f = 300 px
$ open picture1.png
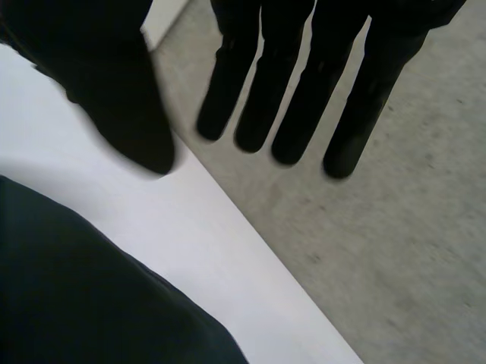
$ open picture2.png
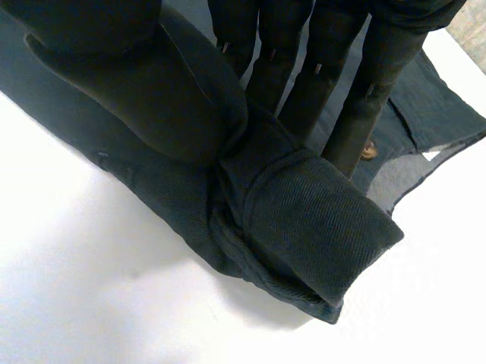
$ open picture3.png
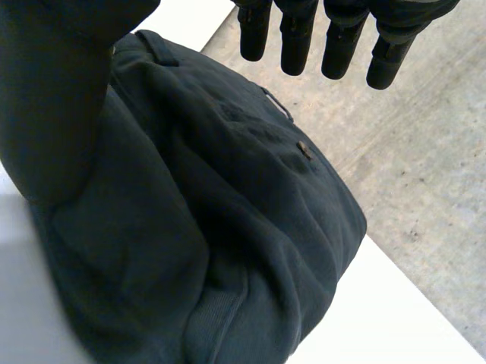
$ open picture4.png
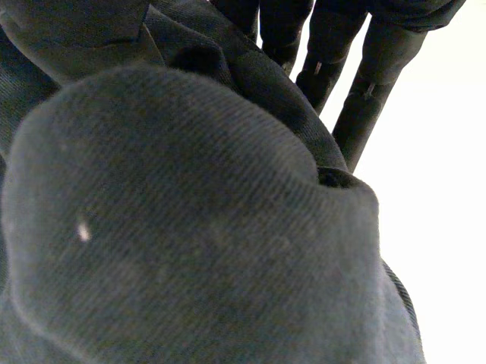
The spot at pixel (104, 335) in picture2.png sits 17.6 cm from the camera.
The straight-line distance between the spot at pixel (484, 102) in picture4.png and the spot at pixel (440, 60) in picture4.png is 15.8 cm.
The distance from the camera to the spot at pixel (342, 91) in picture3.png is 73.6 cm.
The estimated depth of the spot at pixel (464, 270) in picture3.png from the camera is 59.7 cm.
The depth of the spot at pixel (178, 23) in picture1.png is 91.6 cm.
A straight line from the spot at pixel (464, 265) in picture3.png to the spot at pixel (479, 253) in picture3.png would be 3.7 cm long.
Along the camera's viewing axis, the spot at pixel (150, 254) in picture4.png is 8.3 cm out.
